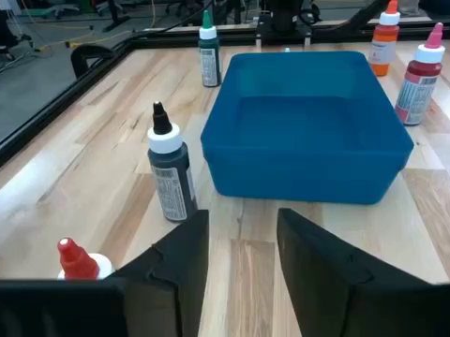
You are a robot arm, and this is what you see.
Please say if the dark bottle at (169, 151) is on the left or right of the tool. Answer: left
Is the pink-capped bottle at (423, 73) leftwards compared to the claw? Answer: nope
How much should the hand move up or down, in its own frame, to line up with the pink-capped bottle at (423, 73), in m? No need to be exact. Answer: 0.04 up
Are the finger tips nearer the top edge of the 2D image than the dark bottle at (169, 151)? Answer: nope
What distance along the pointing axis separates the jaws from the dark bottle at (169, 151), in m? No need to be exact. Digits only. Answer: 0.14
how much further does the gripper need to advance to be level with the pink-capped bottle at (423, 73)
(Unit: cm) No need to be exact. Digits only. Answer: 27
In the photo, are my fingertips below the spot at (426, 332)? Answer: nope
